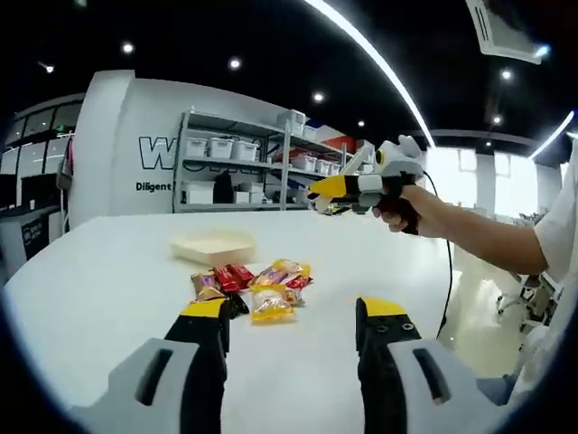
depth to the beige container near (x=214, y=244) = 1.5 ft
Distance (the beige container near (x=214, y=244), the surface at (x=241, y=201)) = 7.8 ft
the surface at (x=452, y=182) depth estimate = 11.3 ft
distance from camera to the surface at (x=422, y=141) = 13.2 ft
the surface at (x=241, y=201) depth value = 9.0 ft
